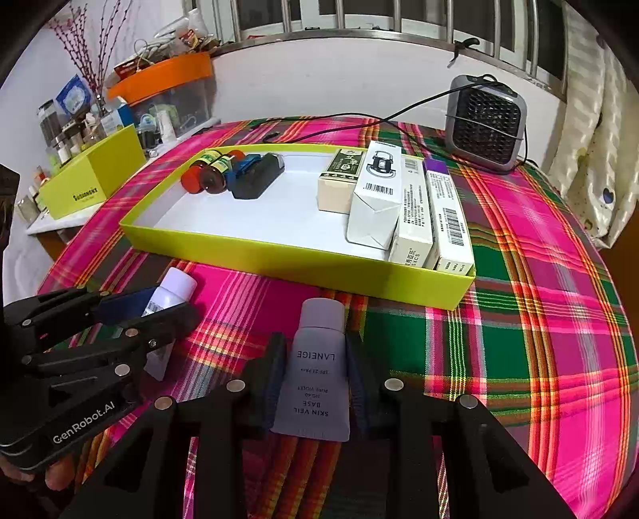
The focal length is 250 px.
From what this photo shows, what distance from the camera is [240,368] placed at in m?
0.12

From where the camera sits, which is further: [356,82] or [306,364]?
[356,82]

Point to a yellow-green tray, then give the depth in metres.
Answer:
[280, 256], 0.141 metres

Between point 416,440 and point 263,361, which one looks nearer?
point 416,440

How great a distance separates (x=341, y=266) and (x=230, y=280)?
0.263 feet

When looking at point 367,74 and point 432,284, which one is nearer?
point 432,284

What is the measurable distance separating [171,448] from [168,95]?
0.67m

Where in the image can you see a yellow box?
(92, 176)

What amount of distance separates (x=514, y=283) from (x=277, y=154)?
0.843 ft

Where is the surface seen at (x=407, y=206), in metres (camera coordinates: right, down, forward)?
(0.059, -0.045, 0.150)

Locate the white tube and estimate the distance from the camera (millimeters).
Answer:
[176,286], 134 millimeters

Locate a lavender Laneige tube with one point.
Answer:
(316, 379)

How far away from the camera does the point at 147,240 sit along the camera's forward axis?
0.17m

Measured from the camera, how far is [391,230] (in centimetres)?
15.2

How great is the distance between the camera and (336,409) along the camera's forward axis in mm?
97

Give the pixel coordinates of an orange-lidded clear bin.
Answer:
(160,76)

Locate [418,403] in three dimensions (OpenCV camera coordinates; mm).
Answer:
(33, 42, 67)

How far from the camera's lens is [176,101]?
41.9 cm

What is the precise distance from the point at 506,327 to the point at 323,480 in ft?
0.47

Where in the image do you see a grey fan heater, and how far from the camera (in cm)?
[485, 124], 23.0 cm

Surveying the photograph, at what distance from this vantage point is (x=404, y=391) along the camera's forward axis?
0.244 ft

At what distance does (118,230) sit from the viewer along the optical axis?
0.23 m

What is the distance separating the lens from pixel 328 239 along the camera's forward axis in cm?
17.9
